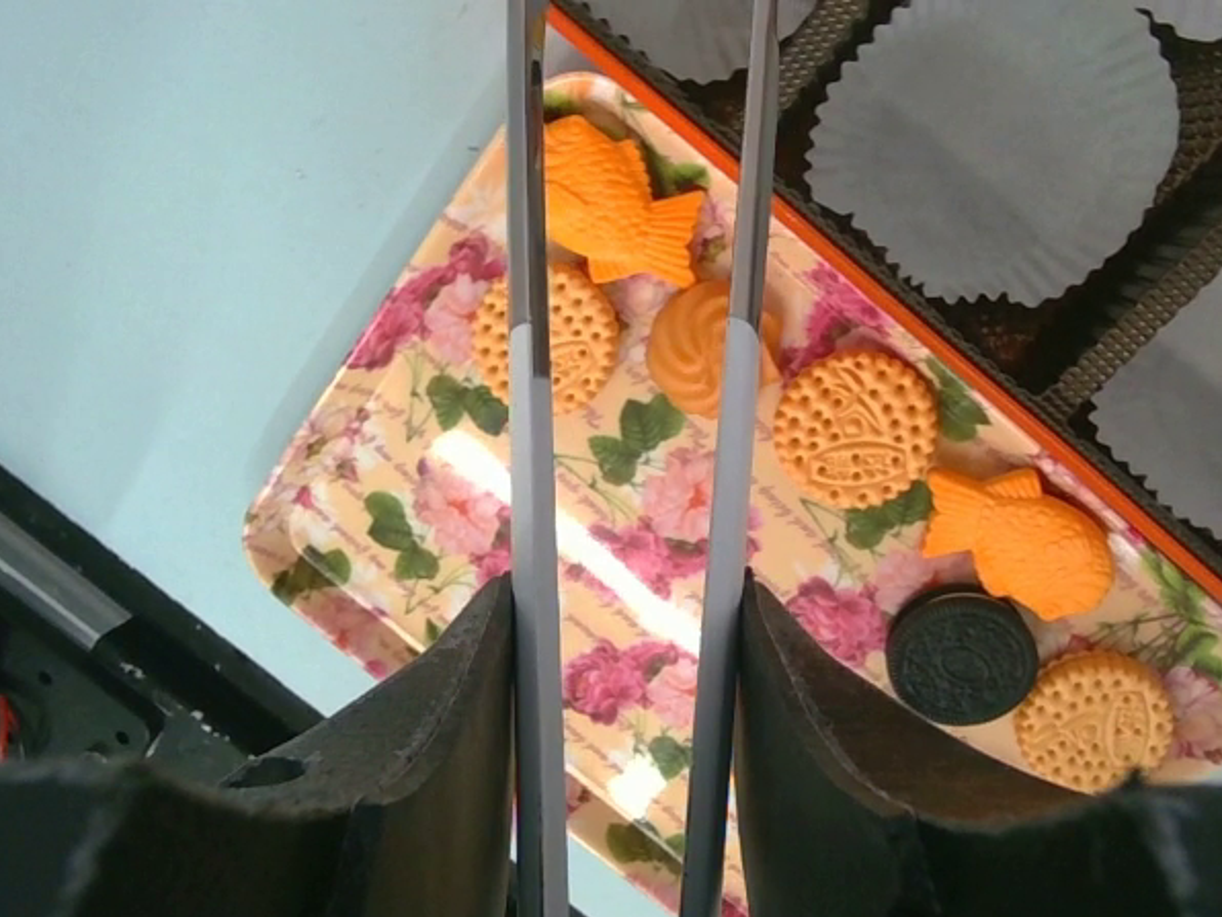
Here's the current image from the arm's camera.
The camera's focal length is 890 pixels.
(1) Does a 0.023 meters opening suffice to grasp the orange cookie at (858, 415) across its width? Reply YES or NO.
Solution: NO.
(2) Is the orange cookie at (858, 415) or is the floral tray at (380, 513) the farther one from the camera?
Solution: floral tray
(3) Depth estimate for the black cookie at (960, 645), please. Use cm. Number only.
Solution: 27.8
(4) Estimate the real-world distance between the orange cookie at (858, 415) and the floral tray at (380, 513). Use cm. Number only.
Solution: 17.0
